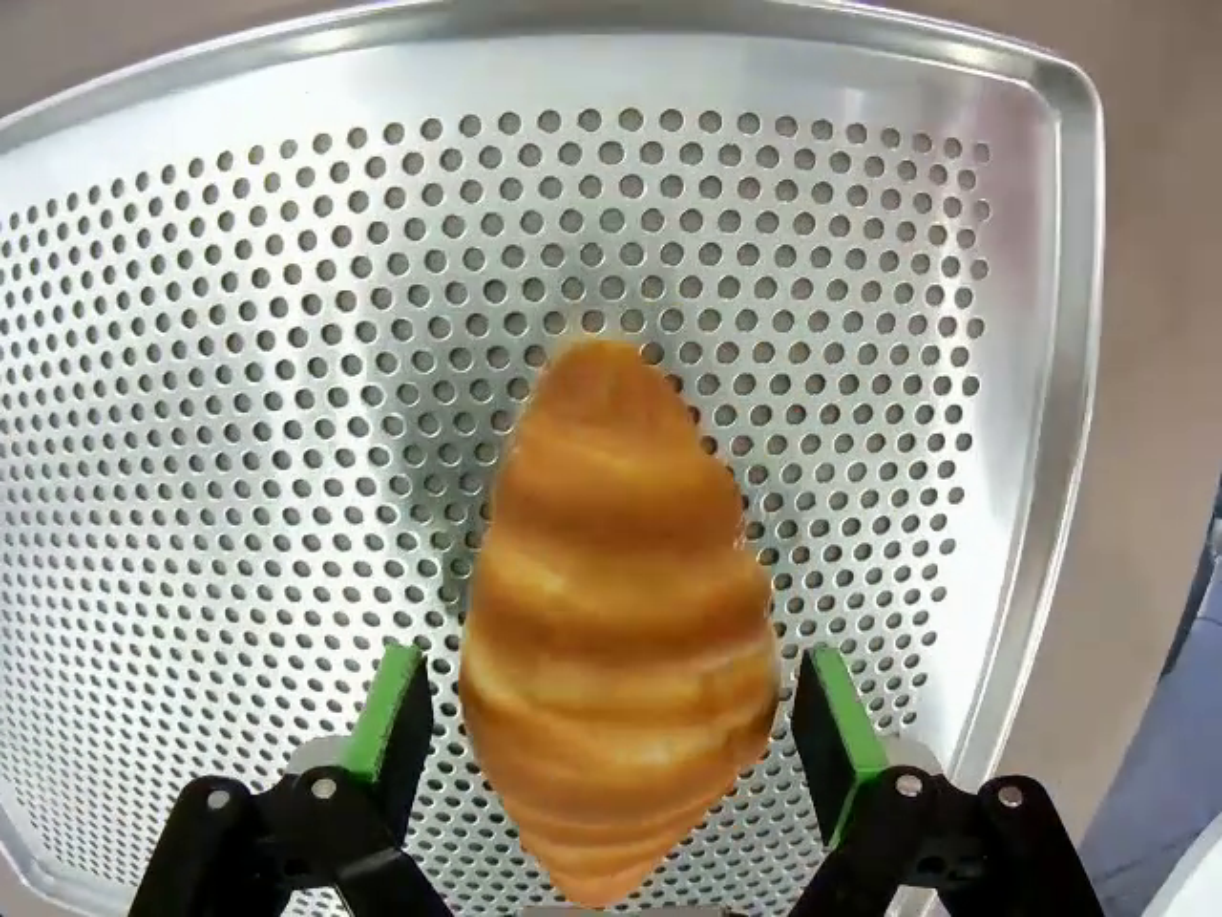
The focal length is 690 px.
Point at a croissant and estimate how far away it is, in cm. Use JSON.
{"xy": [617, 679], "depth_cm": 11.8}
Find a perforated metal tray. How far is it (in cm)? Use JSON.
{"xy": [302, 249], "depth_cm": 13.3}
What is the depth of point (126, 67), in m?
0.109
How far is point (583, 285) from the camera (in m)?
0.139
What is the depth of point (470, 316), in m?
0.141
